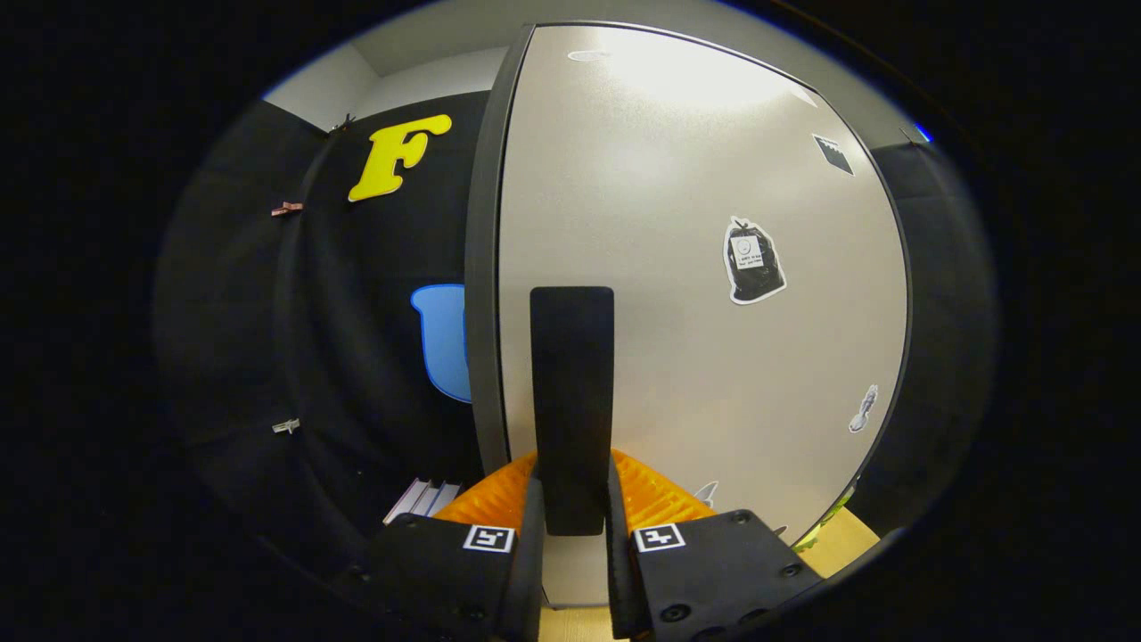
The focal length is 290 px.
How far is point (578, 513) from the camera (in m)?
0.105
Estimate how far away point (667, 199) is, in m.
0.133
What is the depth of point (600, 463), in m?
0.104
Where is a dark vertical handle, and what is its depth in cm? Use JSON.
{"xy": [572, 310], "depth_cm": 9.7}
